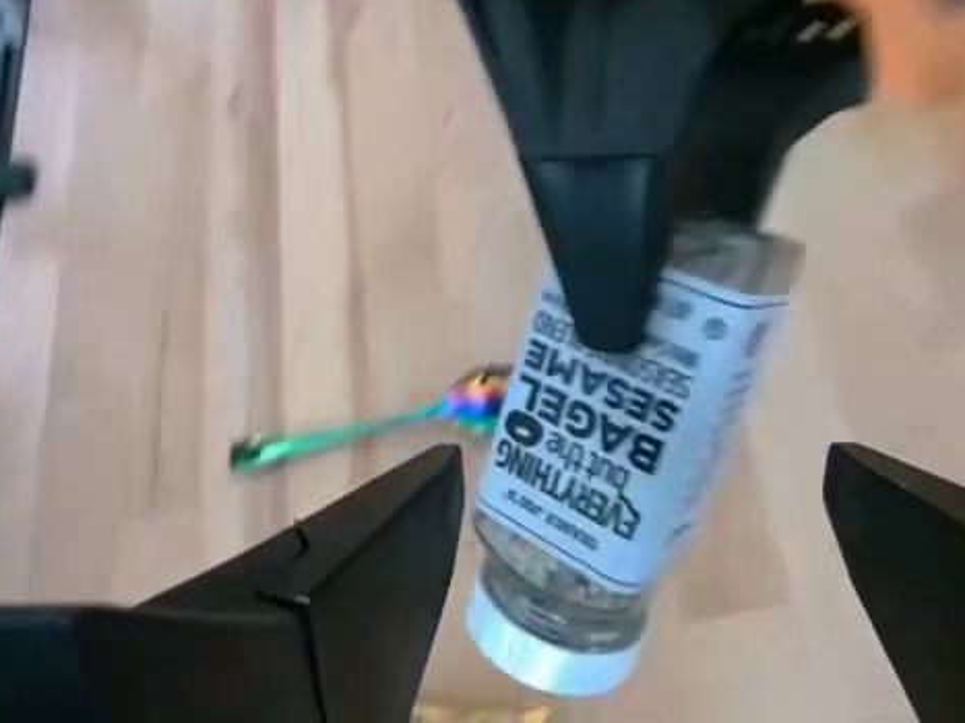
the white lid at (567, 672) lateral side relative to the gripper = left
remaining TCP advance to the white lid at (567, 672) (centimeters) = 1.3
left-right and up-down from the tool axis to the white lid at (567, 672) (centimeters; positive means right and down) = [-1.3, 5.6]
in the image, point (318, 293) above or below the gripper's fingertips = above
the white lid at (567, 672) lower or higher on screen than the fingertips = lower
